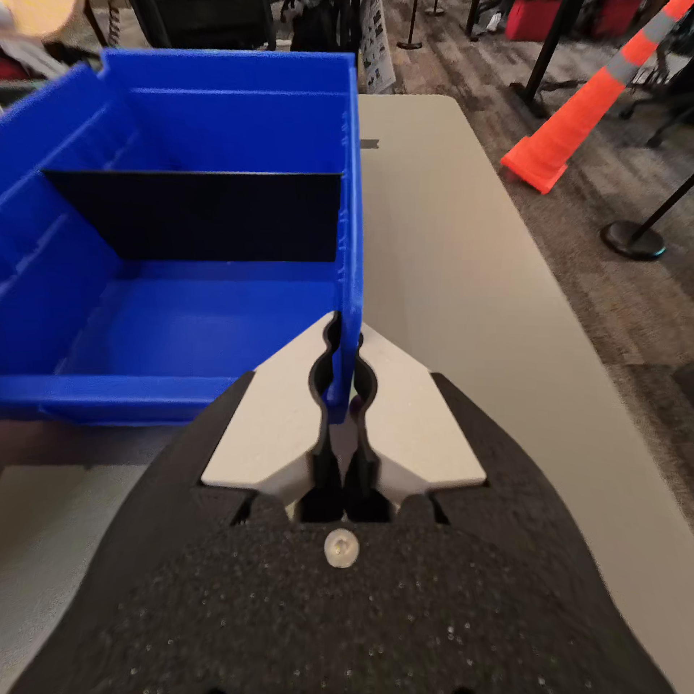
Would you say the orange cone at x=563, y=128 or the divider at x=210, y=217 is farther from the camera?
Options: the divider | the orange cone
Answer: the orange cone
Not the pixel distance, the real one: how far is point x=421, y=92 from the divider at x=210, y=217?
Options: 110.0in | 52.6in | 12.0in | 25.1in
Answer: 110.0in
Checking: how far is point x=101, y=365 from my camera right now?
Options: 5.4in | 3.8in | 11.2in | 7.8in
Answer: 7.8in
